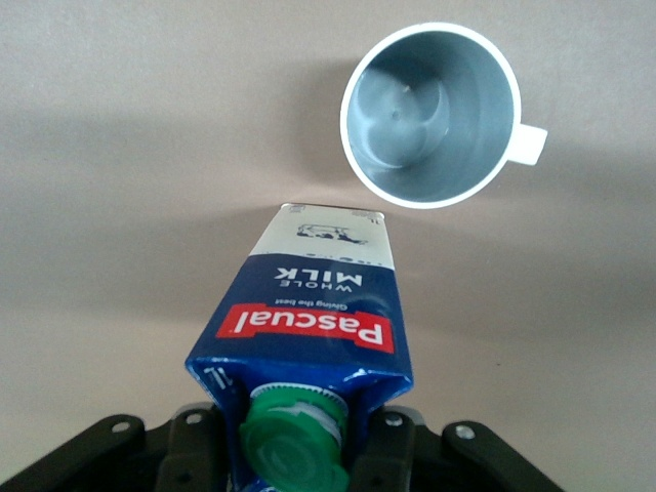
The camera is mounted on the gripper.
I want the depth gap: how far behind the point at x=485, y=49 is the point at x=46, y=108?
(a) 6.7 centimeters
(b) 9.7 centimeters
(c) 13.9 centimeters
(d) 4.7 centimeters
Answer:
b
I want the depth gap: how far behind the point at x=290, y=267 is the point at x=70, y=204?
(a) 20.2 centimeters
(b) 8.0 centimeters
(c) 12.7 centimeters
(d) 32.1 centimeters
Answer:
c
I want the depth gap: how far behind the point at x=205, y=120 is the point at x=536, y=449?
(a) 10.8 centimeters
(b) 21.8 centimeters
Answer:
a
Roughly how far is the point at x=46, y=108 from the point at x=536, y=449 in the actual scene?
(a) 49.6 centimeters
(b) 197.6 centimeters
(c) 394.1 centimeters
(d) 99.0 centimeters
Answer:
a
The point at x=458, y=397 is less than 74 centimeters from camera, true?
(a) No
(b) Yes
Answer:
b
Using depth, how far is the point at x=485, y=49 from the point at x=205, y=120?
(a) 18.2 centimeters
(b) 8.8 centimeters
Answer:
a
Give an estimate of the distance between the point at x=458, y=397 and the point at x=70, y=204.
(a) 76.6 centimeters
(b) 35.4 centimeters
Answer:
b
